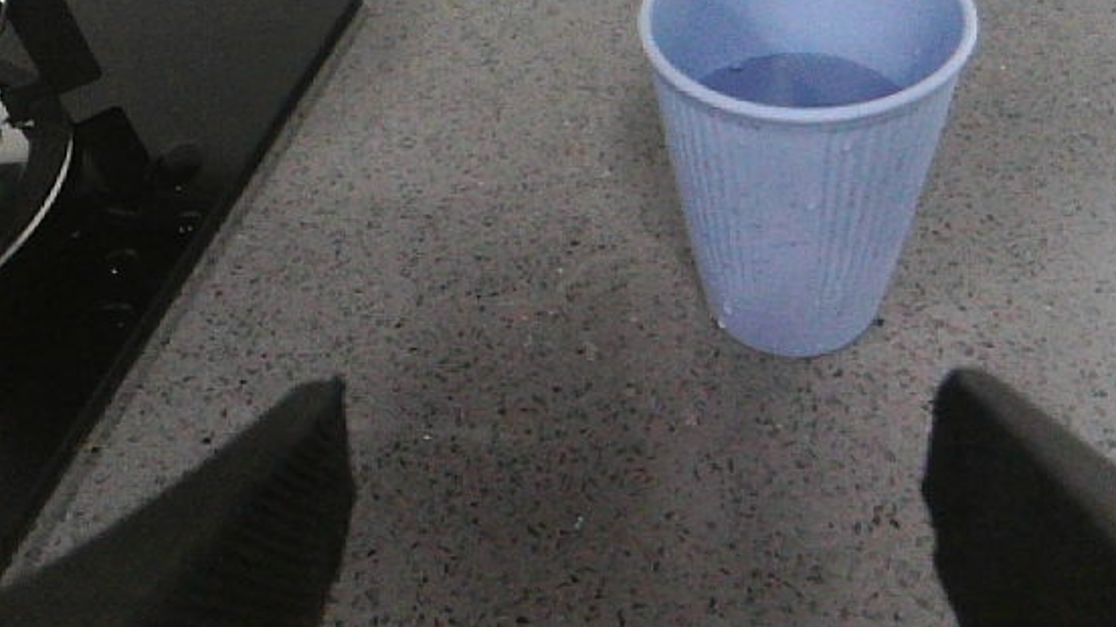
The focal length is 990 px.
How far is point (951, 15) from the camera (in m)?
0.246
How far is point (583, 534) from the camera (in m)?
0.263
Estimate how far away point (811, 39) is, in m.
0.290
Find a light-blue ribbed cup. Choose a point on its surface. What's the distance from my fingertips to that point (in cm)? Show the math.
Where the fingertips would meet: pixel (656, 445), depth ≈ 11.7 cm
Light-blue ribbed cup: pixel (797, 197), depth ≈ 23.6 cm
Ahead = object depth − fingertip depth = 23.6 − 11.7 = 11.9 cm
Right of the fingertips ≈ 3.4 cm
Down from the fingertips ≈ -2.7 cm
Total distance = √(ahead² + right² + down²) = √(11.9² + 3.4² + (-2.7)²) = 12.7 cm
